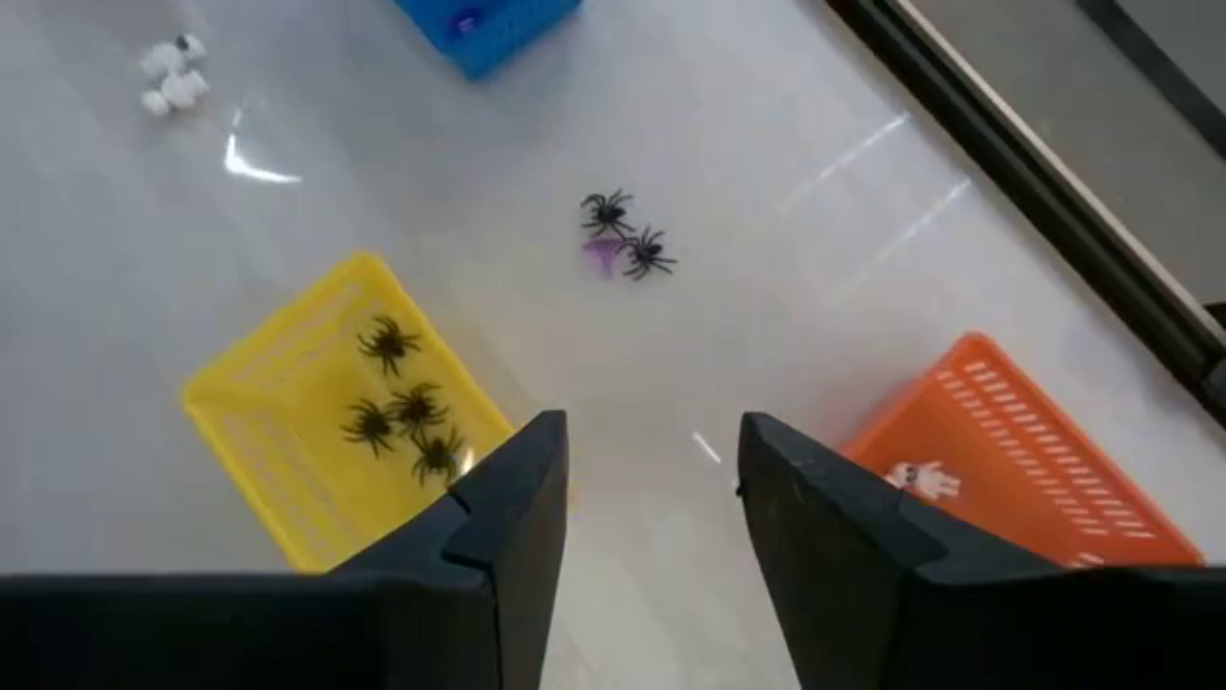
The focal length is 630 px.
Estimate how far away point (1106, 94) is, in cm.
129.4
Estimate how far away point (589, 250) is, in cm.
35.9
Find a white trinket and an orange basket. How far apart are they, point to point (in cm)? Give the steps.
White trinket: at (920, 478), depth ≈ 33.3 cm
Orange basket: at (997, 451), depth ≈ 34.3 cm
Gap in the image plane ≈ 5.0 cm
Depth gap = 34.3 - 33.3 = 1.0 cm
Straight-line distance = √(gap in the image plane² + depth gap²) = √(5.0² + 1.0²) = 5.1 cm
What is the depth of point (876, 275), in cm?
36.2
